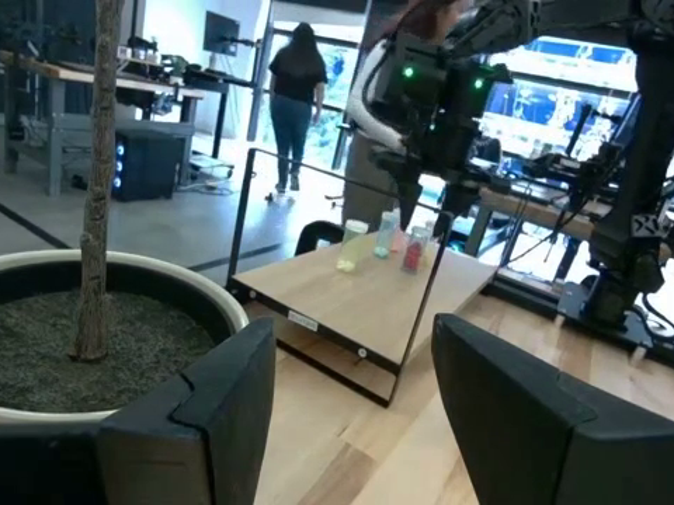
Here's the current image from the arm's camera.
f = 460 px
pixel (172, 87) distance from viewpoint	3.26 metres.
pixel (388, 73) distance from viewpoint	0.53 metres.
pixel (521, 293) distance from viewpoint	0.76 metres.
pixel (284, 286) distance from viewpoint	0.47 metres.
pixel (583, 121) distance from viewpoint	3.73 metres.
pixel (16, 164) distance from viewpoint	3.30 metres.
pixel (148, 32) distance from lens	3.54 metres.
